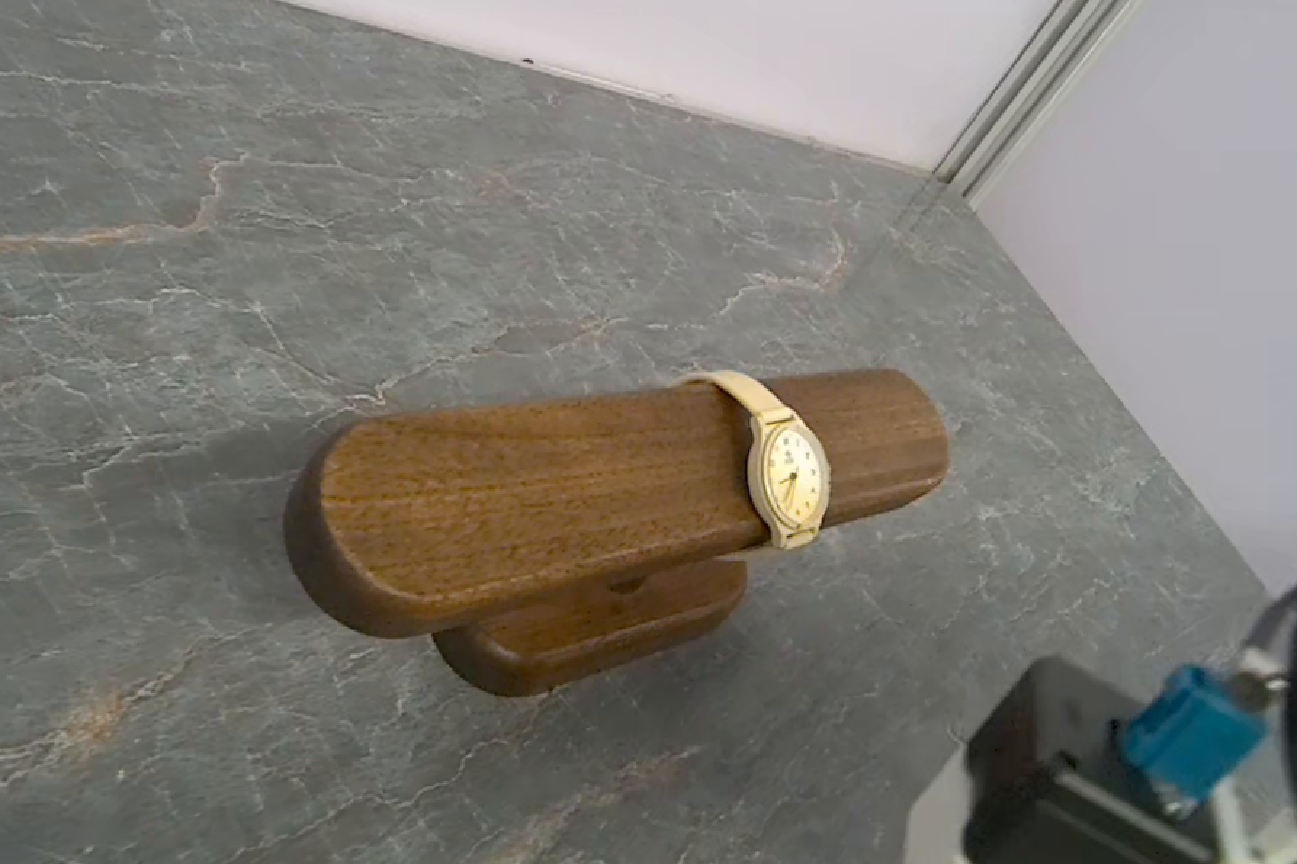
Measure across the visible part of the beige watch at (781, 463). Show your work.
Real size ~ 5.4 cm
Endpoints: (735, 372), (817, 534)
Size in pixels = sqrt((817 - 735)**2 + (534 - 372)**2) = 182 px
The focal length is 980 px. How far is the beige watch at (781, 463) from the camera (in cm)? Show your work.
Depth = focal length * real size / size in pixels = 980 * 5.4 / 182 = 29.1 cm
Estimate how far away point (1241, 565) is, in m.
0.65
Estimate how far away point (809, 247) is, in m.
0.61
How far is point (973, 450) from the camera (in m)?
0.56
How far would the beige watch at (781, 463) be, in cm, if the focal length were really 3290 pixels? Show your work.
Depth = focal length * real size / size in pixels = 3290 * 5.4 / 182 = 97.6 cm
